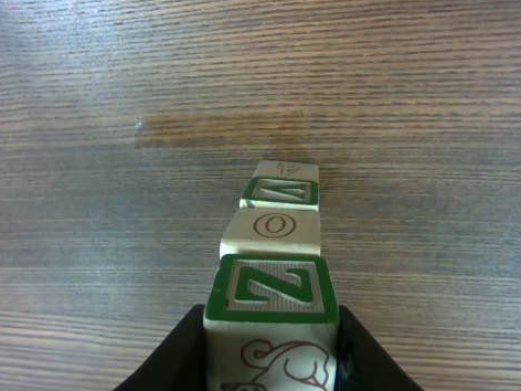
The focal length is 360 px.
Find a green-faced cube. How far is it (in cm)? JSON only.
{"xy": [272, 315], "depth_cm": 7.9}
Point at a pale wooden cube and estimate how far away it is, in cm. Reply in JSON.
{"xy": [274, 231], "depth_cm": 11.5}
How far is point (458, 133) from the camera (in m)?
0.174
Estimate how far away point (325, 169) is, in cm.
19.0
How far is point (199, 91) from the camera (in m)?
0.184
